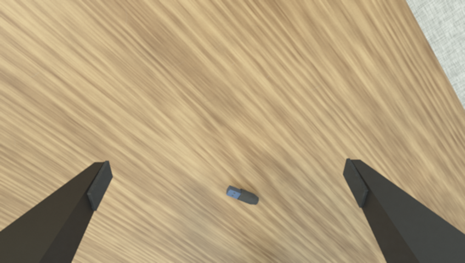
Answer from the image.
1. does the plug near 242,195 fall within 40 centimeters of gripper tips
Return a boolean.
True
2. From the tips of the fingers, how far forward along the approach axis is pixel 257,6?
12.1 centimeters
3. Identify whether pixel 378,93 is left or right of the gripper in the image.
Right
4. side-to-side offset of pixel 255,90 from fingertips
Right by 2.2 centimeters
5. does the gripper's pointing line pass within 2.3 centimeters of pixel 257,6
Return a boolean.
False
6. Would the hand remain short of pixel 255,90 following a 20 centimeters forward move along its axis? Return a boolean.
False
